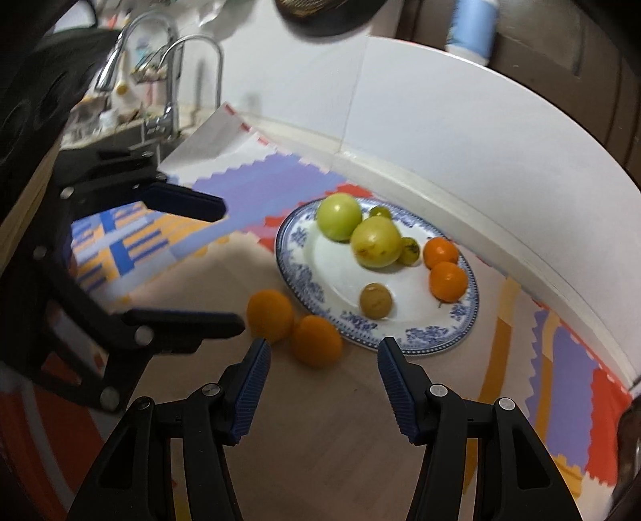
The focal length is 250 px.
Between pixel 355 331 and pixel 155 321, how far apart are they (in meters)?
0.133

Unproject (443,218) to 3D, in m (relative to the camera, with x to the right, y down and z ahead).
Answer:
(0.159, -0.076, 0.297)

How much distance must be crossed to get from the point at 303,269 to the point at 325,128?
0.898 feet

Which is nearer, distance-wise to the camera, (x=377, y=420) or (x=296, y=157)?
(x=377, y=420)

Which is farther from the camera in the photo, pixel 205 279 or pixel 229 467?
pixel 205 279

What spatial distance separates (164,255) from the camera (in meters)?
0.204

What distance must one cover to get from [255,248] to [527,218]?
32.7cm

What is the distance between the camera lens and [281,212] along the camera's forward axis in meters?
0.284

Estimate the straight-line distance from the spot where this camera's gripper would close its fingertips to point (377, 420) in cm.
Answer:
6.9

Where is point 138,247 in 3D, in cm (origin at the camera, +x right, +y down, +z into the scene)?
(-19.4, -3.0, 20.3)

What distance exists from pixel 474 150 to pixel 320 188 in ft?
0.727

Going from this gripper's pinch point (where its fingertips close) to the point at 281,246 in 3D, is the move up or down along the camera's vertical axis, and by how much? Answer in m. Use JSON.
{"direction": "up", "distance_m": 0.063}

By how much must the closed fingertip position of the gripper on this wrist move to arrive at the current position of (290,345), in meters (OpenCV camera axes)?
(-0.023, 0.009, 0.027)

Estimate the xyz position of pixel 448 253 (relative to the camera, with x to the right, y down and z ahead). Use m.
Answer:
(0.129, -0.023, 0.233)

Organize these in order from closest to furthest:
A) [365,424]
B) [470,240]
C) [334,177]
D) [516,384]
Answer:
[365,424] → [516,384] → [470,240] → [334,177]

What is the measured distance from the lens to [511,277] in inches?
10.31

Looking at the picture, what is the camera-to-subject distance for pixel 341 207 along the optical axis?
238 millimetres

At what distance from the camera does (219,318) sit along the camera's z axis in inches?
3.98

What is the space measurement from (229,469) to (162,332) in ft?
0.305

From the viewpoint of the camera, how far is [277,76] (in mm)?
338

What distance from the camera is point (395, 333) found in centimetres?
18.2

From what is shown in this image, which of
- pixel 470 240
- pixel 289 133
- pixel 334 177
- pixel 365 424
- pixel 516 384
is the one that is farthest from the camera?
pixel 289 133

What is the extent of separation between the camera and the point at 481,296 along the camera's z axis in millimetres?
245

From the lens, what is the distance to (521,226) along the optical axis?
237 mm

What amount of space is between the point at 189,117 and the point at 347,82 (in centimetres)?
54.1

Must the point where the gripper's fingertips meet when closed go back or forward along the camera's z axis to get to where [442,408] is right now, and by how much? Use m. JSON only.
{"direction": "back", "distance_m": 0.065}
